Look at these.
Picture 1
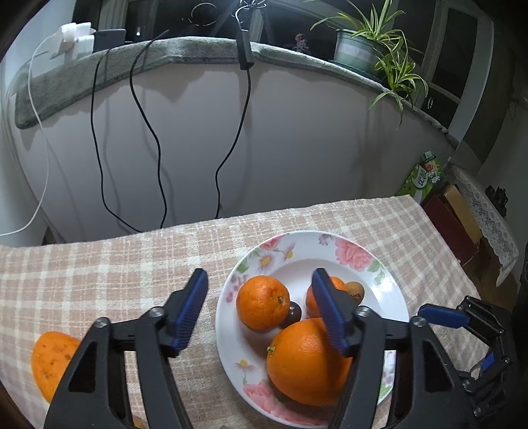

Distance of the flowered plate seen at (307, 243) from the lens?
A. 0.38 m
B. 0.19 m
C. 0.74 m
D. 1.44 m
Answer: B
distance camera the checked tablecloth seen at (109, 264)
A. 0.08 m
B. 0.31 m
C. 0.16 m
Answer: C
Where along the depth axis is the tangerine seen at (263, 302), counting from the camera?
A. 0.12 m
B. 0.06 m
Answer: A
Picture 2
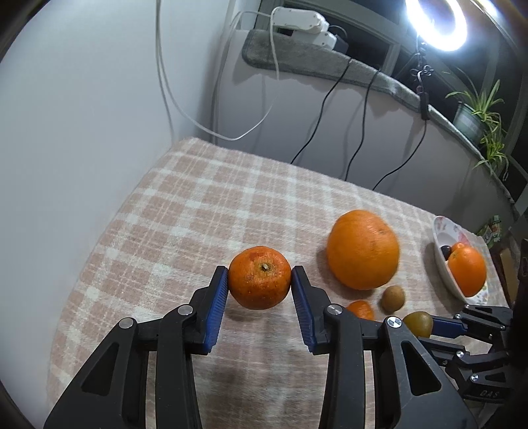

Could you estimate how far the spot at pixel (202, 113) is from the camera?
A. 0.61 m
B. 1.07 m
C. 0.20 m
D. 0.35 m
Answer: D
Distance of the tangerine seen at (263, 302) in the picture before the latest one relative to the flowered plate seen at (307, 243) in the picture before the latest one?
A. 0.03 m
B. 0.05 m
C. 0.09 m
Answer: C
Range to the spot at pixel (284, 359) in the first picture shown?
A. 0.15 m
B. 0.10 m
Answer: B
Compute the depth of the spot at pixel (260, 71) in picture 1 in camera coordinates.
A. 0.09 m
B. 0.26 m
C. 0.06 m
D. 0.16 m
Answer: B
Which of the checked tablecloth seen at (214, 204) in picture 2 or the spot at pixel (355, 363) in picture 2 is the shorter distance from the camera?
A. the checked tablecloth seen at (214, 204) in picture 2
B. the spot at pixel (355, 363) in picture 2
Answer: B
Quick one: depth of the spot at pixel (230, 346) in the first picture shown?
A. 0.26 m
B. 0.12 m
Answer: B
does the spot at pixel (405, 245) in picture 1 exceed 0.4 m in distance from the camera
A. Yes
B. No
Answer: B
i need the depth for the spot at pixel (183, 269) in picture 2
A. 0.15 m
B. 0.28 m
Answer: A
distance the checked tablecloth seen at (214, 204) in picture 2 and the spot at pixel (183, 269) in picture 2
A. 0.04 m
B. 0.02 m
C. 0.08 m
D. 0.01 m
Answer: C
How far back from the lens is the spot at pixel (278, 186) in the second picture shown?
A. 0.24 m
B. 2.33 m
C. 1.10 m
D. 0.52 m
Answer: A
